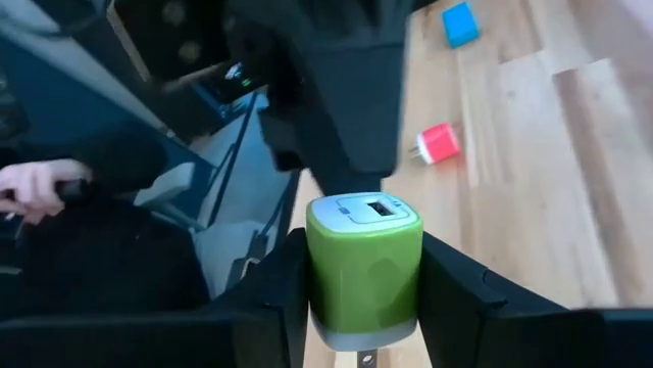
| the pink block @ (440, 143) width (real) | 4.0 cm |
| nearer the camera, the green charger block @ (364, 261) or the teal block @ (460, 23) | The green charger block |
